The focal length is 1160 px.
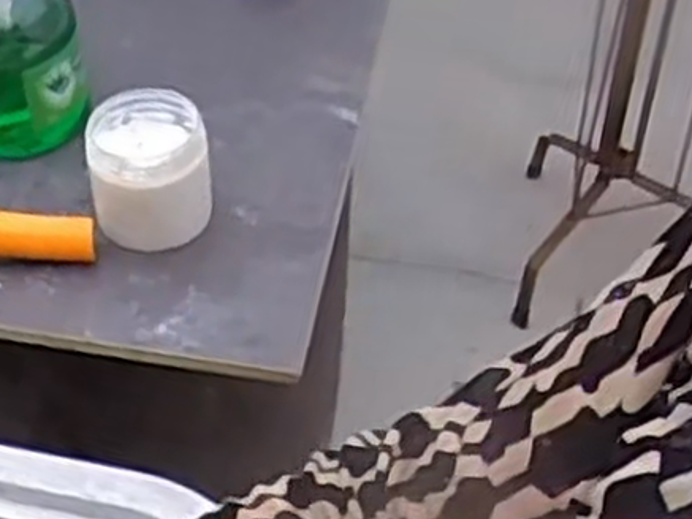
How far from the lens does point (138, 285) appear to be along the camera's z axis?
61.1cm

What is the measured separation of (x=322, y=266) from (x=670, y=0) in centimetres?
111.7

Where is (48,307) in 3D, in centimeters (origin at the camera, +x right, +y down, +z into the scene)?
(-15.7, 2.5, 59.2)

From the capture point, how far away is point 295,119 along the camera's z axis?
721 mm

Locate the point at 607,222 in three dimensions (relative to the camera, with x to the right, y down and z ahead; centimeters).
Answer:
(40.0, -6.0, 192.6)

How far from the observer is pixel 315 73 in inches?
29.86

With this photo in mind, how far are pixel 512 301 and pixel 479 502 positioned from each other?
1608mm

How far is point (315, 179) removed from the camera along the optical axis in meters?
0.688

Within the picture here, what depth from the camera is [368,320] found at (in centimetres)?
178.3

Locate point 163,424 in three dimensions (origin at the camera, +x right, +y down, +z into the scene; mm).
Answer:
(-125, 112, 776)

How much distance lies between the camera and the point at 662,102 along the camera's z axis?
1795 millimetres

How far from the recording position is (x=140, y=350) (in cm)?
58.1

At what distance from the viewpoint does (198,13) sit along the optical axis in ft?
2.630

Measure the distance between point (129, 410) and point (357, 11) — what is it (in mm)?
334

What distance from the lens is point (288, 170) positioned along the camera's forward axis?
2.259ft
